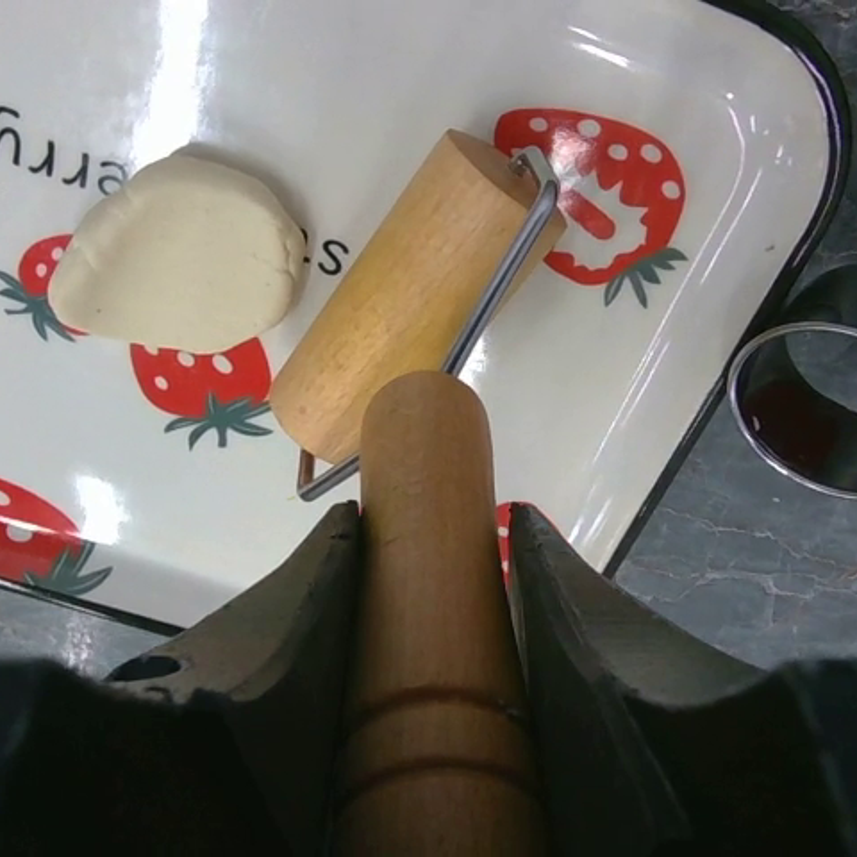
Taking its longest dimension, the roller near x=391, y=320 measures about 9.9 cm.
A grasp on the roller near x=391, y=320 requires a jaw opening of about 3.4 cm.
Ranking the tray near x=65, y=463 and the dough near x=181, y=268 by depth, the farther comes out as the tray.
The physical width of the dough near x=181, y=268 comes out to 6.4 cm.
